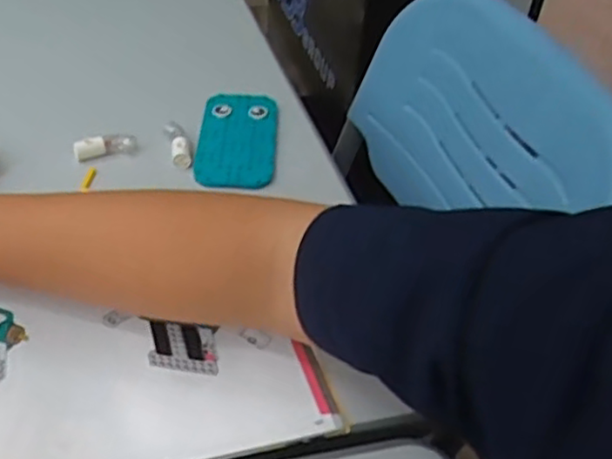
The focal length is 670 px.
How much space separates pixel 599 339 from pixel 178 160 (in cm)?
36.1

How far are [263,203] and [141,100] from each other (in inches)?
19.61

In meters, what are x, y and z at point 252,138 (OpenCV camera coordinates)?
(-0.047, -0.078, 0.569)

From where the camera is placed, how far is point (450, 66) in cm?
71.8

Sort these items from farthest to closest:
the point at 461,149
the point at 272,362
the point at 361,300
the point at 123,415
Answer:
1. the point at 461,149
2. the point at 272,362
3. the point at 123,415
4. the point at 361,300

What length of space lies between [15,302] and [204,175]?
19.1 cm

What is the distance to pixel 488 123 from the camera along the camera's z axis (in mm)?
679

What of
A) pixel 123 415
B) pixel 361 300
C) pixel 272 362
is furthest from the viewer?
pixel 272 362

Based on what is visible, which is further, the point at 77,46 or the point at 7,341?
the point at 77,46

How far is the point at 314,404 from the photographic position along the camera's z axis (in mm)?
386

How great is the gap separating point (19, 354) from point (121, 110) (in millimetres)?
505

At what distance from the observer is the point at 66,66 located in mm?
797

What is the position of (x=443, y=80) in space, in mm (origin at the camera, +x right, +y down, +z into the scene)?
(140, -156, 730)

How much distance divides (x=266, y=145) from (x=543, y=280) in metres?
0.338

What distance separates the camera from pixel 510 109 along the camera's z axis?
657 mm

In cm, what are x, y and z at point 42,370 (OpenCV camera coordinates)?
(-15.1, 8.1, 37.0)

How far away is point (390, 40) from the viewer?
0.797 m

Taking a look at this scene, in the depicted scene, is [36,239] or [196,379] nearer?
[36,239]

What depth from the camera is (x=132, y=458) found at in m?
0.345

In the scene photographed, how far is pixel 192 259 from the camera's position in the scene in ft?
1.156

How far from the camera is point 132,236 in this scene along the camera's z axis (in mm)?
348

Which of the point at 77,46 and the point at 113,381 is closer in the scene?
the point at 113,381

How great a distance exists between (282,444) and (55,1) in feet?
2.116
